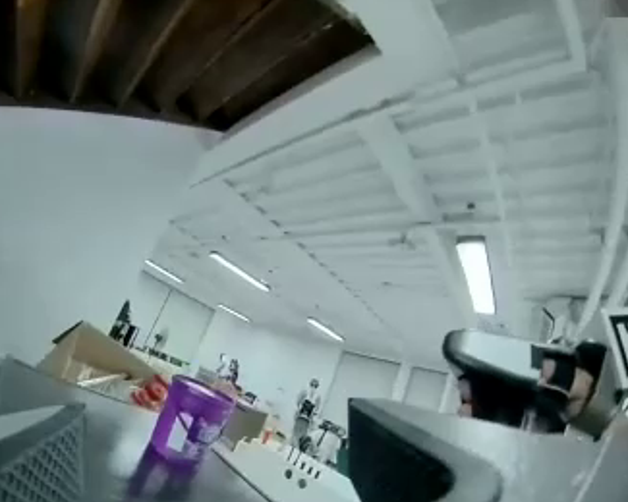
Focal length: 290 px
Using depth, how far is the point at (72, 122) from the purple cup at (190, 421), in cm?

Just about 165.8 cm.

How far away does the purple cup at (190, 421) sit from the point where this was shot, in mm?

The camera is 521 mm from the purple cup at (190, 421).

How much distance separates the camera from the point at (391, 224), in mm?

Looks like 2671 mm.

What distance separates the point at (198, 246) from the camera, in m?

It's about 4.424 m away.

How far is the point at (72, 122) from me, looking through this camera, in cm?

Roughly 117.6 cm.

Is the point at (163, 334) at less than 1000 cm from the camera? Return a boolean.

true

